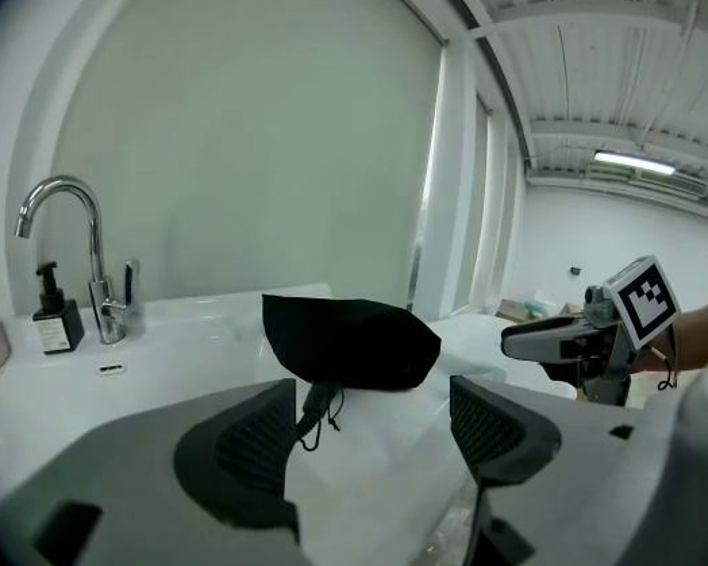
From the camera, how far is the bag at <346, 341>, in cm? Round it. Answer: I'd say 27 cm.
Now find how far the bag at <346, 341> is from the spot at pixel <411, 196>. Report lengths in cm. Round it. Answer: approx 98 cm
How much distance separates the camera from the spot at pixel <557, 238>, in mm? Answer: It's roughly 2618 mm from the lens.
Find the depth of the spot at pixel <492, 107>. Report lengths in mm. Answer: Around 1528 mm.
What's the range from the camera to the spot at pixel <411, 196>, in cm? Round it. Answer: About 102 cm.
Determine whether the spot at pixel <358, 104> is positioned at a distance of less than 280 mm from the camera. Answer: no
